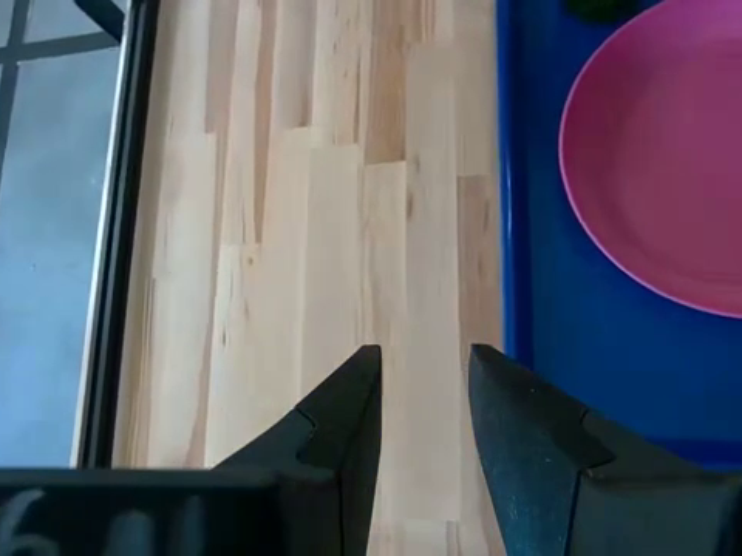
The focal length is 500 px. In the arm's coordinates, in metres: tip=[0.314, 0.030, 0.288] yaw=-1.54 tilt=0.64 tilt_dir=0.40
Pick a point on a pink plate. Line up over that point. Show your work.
Pink plate: pixel (719, 124)
Going straight down, the gripper lands at: (500, 396)
Gap right in the picture ≈ 0.179 m
Gap up in the picture ≈ 0.207 m
Picture right, in the arm's axes = (cos(yaw), sin(yaw)) = (cos(-1.54), sin(-1.54)) = (0.031, -1.000)
Picture up, in the arm's axes = (-sin(yaw), cos(yaw)) = (1.000, 0.031)
Move = gap right × picture right + gap up × picture up = 0.179 × (0.031, -1.000) + 0.207 × (1.000, 0.031) = (0.213, -0.173) m
New position = tip + move = (0.314, 0.030) + (0.213, -0.173) = (0.527, -0.143) m
Distance to move = √(0.213² + (-0.173)²) = 0.274 m
Lined up before moving (within 0.02 m)? 0.274 ≥ 0.02, so no
